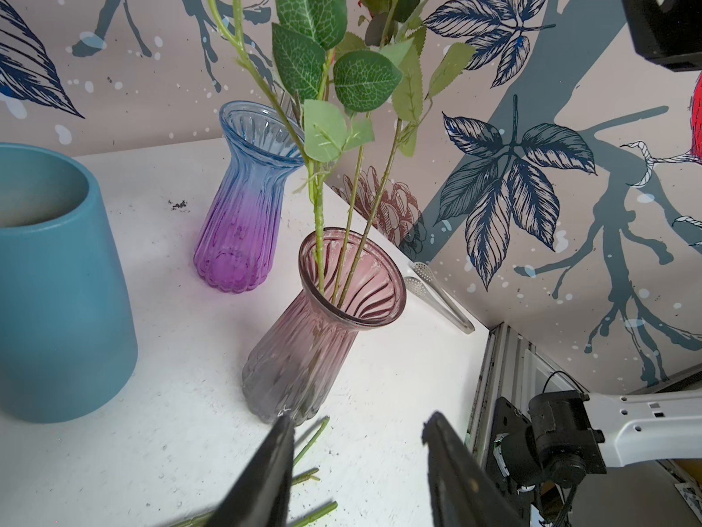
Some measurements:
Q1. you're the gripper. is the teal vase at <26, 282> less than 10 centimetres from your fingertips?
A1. no

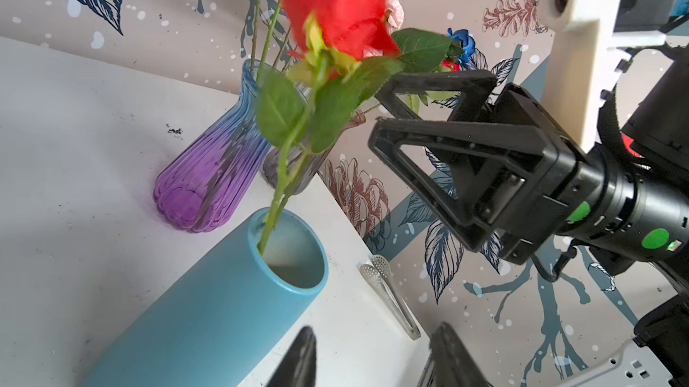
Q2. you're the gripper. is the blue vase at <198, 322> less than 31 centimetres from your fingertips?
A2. yes

